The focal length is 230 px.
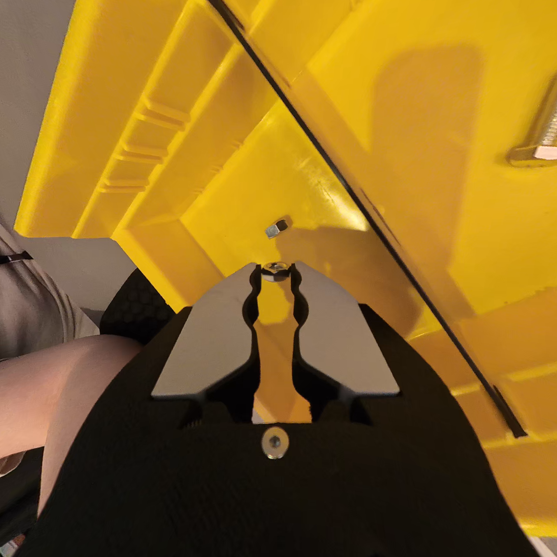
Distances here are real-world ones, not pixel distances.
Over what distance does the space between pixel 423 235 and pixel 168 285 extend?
0.571 ft

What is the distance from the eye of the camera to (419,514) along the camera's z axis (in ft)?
0.133

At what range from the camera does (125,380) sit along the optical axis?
0.220 feet

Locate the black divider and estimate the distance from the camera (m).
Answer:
(355, 196), 0.085 m

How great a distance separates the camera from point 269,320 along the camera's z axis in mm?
210

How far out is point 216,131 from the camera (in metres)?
0.136

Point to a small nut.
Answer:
(274,270)

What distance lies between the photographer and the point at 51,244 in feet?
0.943

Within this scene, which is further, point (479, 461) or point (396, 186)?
point (396, 186)

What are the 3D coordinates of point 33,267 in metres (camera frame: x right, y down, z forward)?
(-0.376, -0.017, 0.362)

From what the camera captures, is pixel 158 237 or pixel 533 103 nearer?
pixel 533 103

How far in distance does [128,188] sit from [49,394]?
0.707ft

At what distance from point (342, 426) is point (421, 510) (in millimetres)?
18

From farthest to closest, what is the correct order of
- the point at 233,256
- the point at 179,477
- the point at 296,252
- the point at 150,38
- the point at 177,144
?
1. the point at 233,256
2. the point at 296,252
3. the point at 177,144
4. the point at 150,38
5. the point at 179,477

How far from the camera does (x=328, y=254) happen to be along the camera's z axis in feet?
0.559

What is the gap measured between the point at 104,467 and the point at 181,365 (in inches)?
1.05

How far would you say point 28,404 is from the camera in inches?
8.29

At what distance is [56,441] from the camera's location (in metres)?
0.176

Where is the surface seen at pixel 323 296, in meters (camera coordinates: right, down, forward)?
(0.020, 0.008, 0.102)
